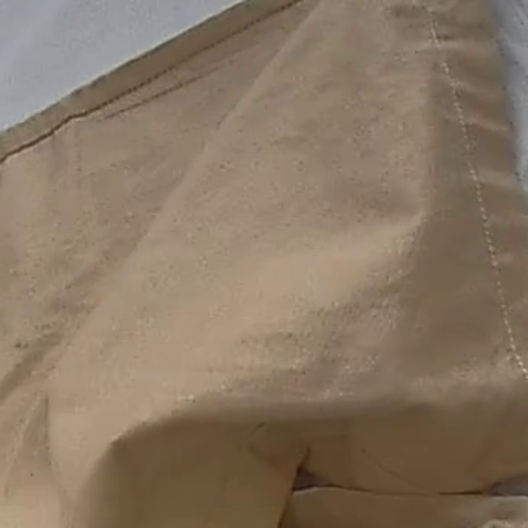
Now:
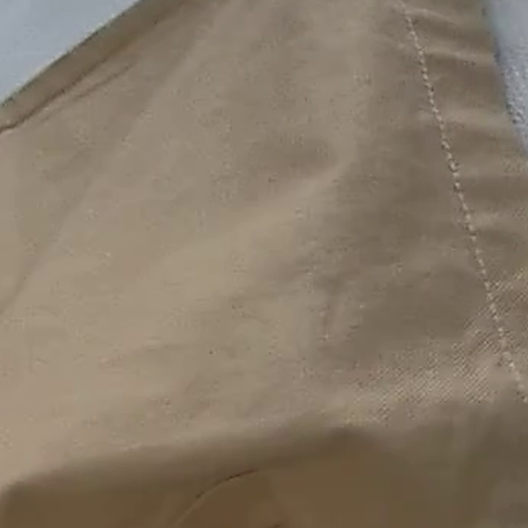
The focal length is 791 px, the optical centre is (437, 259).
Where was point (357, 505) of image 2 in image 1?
[434, 432]
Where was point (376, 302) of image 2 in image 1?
[429, 301]
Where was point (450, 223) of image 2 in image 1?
[465, 246]
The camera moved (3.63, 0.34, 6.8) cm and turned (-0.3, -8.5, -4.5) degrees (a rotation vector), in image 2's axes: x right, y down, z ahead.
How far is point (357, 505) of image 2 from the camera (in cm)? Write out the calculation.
Same point in image 1: (434, 432)
Lens distortion: too large to triangulate
Depth ≈ 11.9 cm
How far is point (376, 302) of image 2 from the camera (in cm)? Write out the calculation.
Same point in image 1: (429, 301)
Lens distortion: small
Without the rotation = (429, 301) rotated by (0.3, 8.5, 4.5) degrees = (544, 301)
Disparity in x = 544 − 376 = 168 px
Pixels from centre = 544 − 437 = 107 px
Depth = (focal length × move right − pixels from centre × move ahead) ÷ disparity = (791 × 3.63 − 107 × 6.8) ÷ 168 = (2871.33 − 727.6) ÷ 168 = 2143.73 ÷ 168 = 12.8 cm
